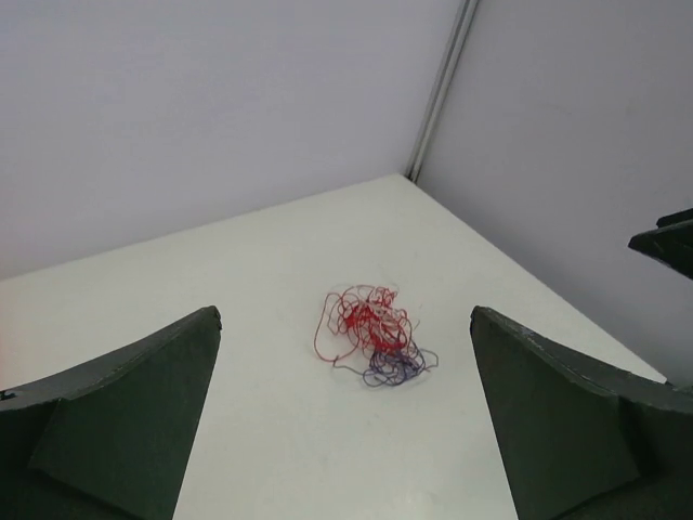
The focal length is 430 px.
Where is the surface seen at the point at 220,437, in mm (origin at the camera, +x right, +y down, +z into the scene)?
(-154, 204, 506)

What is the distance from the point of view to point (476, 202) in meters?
0.989

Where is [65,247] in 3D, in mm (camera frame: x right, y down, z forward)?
(-434, -29, 643)

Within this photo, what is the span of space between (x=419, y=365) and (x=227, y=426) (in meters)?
0.286

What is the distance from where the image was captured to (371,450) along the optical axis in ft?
1.745

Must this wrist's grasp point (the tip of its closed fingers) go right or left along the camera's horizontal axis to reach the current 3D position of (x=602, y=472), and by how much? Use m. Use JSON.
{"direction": "right", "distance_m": 0.046}

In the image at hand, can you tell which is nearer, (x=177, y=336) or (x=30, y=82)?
(x=177, y=336)

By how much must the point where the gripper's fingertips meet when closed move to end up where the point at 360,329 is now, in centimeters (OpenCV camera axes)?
(1.8, 8.1, 51.8)

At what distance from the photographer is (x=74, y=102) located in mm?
523

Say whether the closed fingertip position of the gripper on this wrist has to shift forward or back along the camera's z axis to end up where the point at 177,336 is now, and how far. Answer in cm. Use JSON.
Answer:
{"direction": "back", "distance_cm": 3.7}

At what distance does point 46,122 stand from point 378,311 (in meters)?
0.525

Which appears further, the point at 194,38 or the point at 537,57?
the point at 537,57

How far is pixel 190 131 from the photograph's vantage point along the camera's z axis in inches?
25.40

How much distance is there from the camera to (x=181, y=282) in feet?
2.186

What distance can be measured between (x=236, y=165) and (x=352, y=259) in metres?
0.265

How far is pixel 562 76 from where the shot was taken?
0.765 m

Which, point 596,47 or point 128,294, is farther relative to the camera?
point 596,47

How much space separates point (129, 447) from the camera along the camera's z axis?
89mm

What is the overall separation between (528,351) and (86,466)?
0.313 ft

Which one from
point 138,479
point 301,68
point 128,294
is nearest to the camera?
point 138,479

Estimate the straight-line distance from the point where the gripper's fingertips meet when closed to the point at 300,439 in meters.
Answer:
0.426

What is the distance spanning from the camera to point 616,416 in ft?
0.226

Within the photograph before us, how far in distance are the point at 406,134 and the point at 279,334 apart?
59.2 cm

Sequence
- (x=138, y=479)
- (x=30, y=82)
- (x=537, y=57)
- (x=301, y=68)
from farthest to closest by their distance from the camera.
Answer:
(x=537, y=57) > (x=301, y=68) > (x=30, y=82) > (x=138, y=479)

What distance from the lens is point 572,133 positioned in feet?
2.571

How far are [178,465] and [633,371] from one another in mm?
821

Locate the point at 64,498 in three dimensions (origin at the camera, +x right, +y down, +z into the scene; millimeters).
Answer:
(-48, 39, 71)
